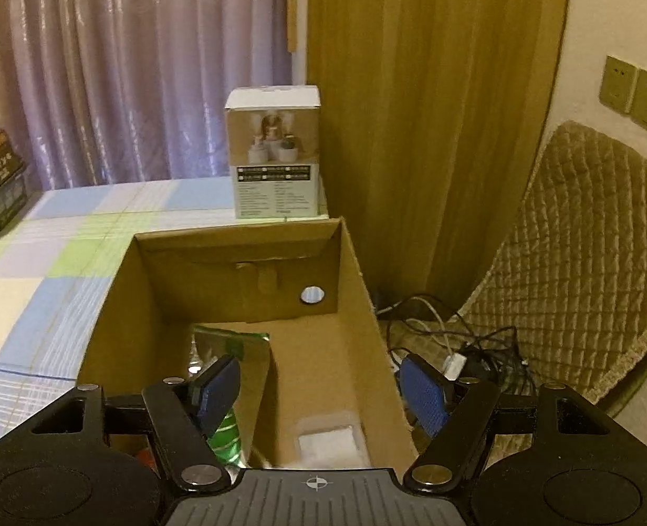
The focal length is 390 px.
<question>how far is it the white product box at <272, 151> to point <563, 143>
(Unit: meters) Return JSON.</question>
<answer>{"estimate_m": 0.496}</answer>
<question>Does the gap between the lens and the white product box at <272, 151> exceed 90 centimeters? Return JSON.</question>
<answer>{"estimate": false}</answer>
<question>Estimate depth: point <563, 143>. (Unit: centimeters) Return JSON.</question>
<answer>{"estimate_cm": 57.5}</answer>
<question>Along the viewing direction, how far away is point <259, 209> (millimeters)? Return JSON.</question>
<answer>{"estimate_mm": 597}</answer>
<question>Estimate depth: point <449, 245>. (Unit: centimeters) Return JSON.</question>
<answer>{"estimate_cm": 87.9}</answer>
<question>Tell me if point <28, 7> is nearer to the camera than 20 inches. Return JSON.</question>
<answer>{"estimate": false}</answer>
